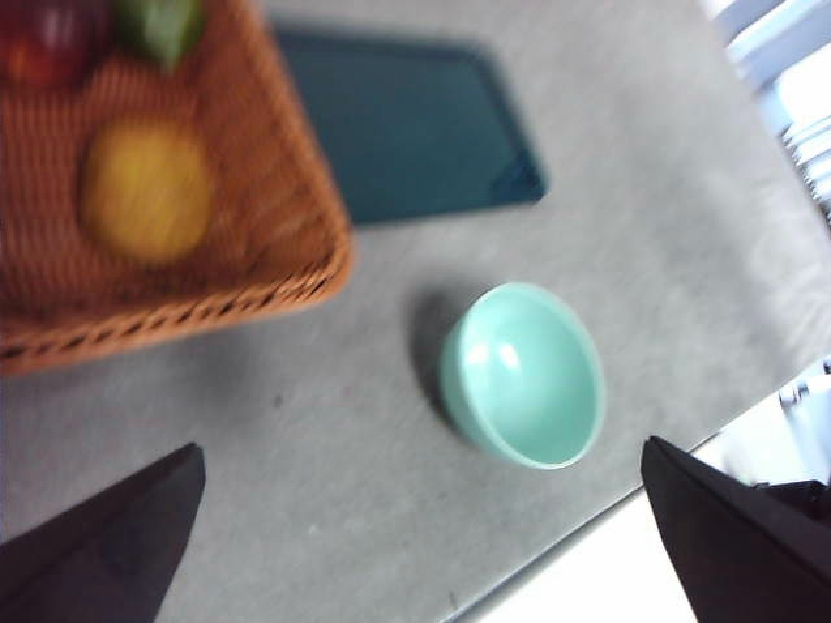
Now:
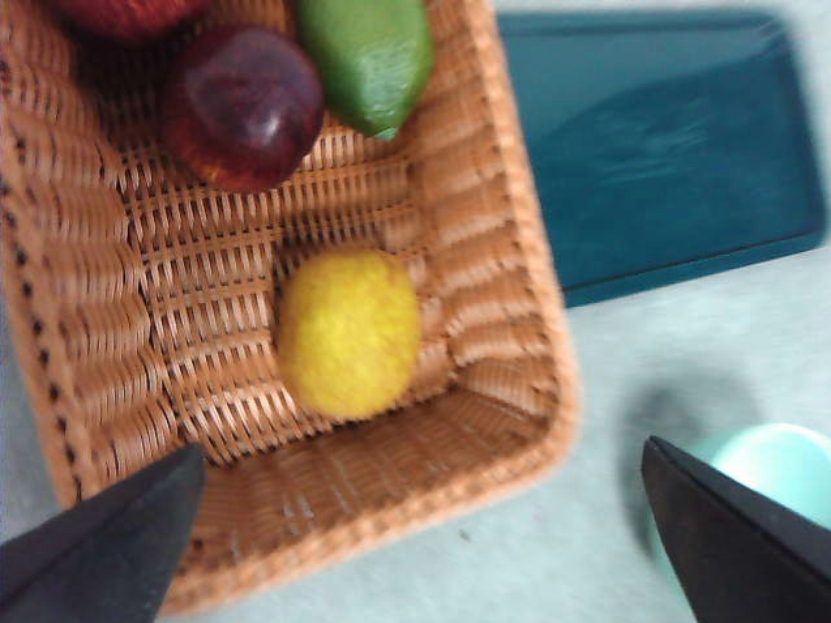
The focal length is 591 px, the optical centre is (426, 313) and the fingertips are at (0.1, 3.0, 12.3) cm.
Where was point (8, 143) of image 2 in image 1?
out of view
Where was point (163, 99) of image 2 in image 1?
out of view
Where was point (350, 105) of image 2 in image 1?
[137, 36]
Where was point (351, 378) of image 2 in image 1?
[149, 210]
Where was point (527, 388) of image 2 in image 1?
[310, 246]
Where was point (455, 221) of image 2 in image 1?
[239, 138]
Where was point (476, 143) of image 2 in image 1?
[245, 75]
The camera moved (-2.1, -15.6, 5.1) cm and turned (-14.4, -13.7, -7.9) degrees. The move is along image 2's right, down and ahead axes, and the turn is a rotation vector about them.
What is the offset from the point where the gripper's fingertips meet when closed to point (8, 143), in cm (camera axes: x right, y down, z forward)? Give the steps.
Same point in image 1: out of view, so can't triangulate
Estimated depth ≈ 19.1 cm
Right of the camera = (x − centre x) × depth ÷ focal length = (8 − 426) × 19.1 ÷ 591 = -13.5 cm
Down from the camera = (y − centre y) × depth ÷ focal length = (143 − 313) × 19.1 ÷ 591 = -5.5 cm
From the fingertips = (right, down, depth) − fingertips = (-13.5, -5.5, 19.1) − (0.1, 3.0, 12.3) = (-13.6, -8.5, 6.8) cm
Between the fingers? no
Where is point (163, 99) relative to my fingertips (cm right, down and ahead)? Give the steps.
Same point in image 1: out of view, so can't triangulate
Estimated depth ≈ 22.1 cm
Right of the camera ≈ -9.7 cm
Down from the camera ≈ -7.9 cm
From the fingertips = (right, down, depth) − fingertips = (-9.7, -7.9, 22.1) − (0.1, 3.0, 12.3) = (-9.8, -10.9, 9.8) cm
Between the fingers? no
